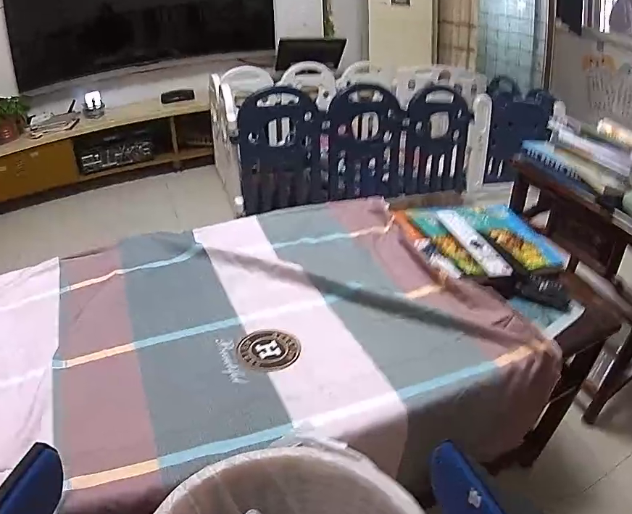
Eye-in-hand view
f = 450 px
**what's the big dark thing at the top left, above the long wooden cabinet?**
a tv

**I need to know: is the striped tablecloth at 184,354 over 0.3 m from the camera? (Y/N)**
Y

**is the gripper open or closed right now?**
it's open, with the two blue fingers spread wide apart.

**I'm checking: the blue playpen fence at 358,144 further than 1 m from the camera? (Y/N)**
Y

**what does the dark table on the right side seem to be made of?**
it looks like it's made of dark brown wood.

**How far does the blue playpen fence at 358,144 sit from the striped tablecloth at 184,354?**
1.52 m

